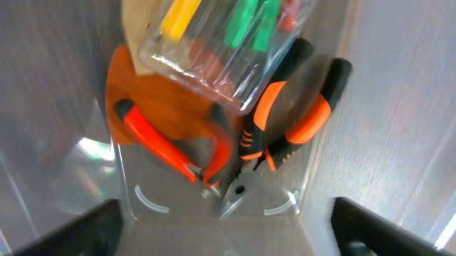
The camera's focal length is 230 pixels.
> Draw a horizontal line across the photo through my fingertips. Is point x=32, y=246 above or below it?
below
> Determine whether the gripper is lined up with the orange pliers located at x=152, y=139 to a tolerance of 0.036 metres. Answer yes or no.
no
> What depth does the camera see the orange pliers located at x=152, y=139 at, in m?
0.161 metres
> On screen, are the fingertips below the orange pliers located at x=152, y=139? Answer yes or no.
yes
